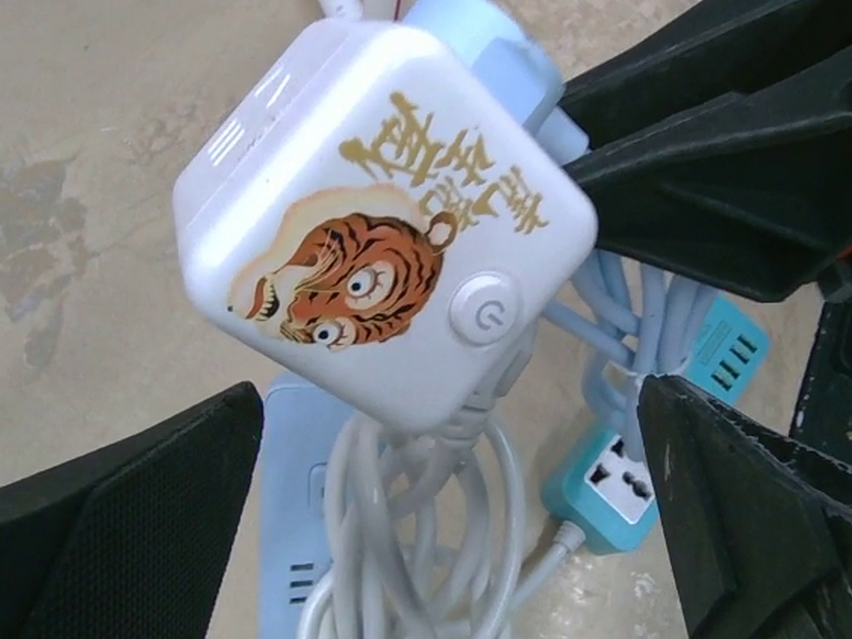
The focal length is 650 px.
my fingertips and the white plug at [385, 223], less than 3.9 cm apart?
no
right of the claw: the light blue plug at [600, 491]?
yes
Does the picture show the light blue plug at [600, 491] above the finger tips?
No.
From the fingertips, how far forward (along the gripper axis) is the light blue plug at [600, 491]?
About 5.3 cm.
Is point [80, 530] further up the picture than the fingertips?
No.
